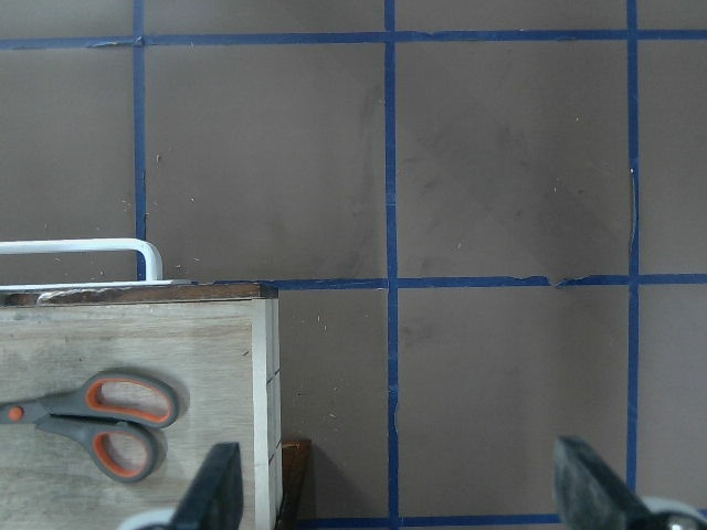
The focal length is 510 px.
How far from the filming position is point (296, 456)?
472mm

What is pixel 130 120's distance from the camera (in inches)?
19.42

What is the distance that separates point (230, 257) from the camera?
1.637 ft

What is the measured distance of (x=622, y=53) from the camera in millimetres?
493

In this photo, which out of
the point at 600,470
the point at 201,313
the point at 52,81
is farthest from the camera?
the point at 52,81

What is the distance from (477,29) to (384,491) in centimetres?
46.0

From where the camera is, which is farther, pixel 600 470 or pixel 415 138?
pixel 415 138

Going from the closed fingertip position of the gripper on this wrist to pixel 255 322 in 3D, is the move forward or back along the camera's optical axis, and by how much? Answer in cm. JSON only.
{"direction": "forward", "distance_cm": 17.9}

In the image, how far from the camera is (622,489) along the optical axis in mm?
115

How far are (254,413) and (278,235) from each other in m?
0.21

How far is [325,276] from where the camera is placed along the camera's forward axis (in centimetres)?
50.0

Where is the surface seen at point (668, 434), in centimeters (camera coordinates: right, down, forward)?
(31.2, 16.7, 50.7)

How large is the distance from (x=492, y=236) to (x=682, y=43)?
262 mm

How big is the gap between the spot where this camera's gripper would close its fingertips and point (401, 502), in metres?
0.39

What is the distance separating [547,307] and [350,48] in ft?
1.03

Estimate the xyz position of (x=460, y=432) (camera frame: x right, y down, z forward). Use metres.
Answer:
(0.104, 0.163, 0.506)

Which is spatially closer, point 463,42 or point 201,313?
point 201,313

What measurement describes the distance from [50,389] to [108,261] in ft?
0.50

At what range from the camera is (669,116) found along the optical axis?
0.49m

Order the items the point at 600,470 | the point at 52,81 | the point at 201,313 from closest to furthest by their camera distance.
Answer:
the point at 600,470 < the point at 201,313 < the point at 52,81

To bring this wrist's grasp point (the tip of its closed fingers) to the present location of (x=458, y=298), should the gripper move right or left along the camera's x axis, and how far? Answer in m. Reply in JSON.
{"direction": "right", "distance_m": 0.089}

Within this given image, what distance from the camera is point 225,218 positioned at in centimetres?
49.8

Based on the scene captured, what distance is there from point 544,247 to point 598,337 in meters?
0.10

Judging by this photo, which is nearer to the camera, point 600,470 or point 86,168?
point 600,470

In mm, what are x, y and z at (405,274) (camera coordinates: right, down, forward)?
(50, 7, 500)

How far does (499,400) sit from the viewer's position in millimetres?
505

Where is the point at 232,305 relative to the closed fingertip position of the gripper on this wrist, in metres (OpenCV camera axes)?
(-0.103, -0.029, 0.219)
